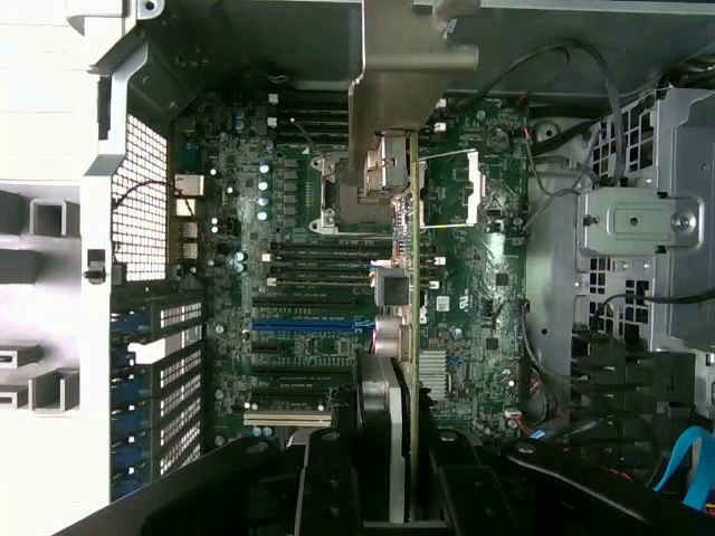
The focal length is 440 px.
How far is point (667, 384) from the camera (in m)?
0.319
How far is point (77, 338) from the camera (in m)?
0.404
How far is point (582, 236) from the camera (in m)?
0.319
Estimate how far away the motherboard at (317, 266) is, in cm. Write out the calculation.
True span ≈ 29.4 cm
Edge pixels: (191, 270), (524, 260)
Span in pixels = sqrt((524 - 191)^2 + (270 - 260)^2) = 333 px
Distance from the camera = focal length * true span / span in pixels = 440 * 29.4 / 333 = 38.8 cm
